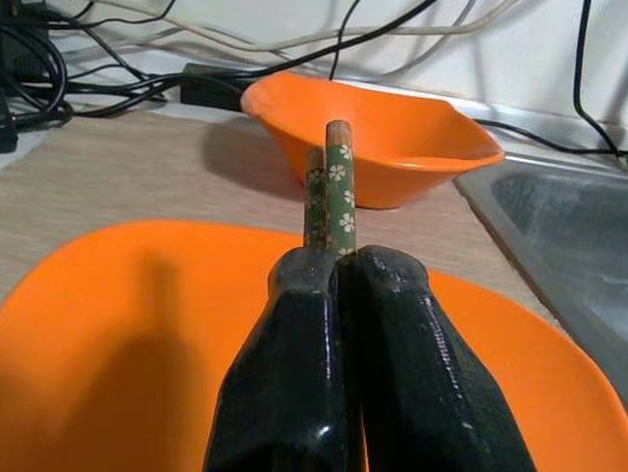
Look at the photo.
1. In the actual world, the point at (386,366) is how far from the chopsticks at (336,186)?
It comes to 5.8 cm.
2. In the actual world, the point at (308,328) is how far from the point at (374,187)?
It comes to 26.2 cm.
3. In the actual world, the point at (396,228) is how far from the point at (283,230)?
It comes to 8.4 cm.
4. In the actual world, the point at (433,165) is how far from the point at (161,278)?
It comes to 16.9 cm.
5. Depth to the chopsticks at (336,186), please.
The depth is 11.6 cm.
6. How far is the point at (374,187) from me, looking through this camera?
Estimated at 32.1 cm.
